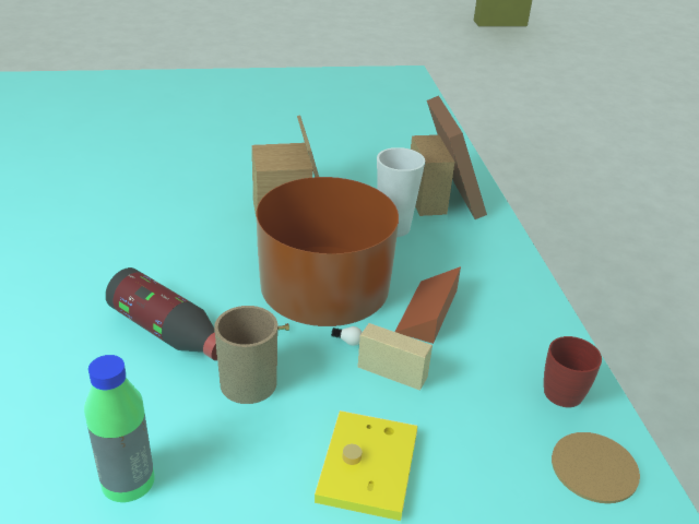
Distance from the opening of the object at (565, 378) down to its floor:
6 cm
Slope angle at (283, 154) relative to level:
0 degrees
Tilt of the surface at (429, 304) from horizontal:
39 degrees
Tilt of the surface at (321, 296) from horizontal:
88 degrees
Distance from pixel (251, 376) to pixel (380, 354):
15 cm
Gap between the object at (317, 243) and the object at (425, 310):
3 cm
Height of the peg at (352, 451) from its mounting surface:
1 cm
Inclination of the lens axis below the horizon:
36 degrees
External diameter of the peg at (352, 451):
2 cm
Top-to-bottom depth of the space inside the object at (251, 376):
8 cm
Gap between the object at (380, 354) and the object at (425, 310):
5 cm
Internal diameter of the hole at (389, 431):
1 cm
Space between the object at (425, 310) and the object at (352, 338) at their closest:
5 cm
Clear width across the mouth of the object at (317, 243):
17 cm
